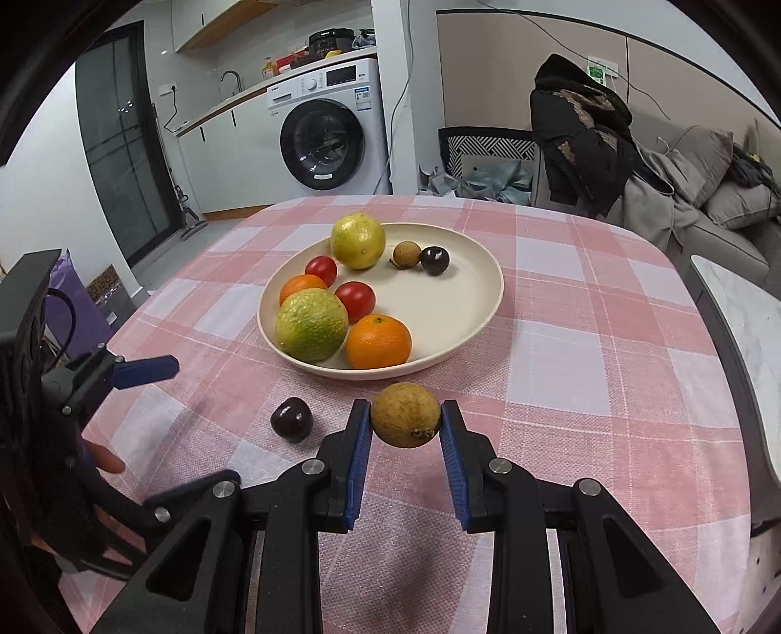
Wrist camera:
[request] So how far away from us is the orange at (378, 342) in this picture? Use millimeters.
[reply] 170 mm
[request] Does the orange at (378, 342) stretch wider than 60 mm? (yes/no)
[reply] no
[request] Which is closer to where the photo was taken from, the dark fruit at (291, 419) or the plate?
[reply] the dark fruit
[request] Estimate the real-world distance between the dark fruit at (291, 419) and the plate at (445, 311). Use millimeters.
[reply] 137 mm
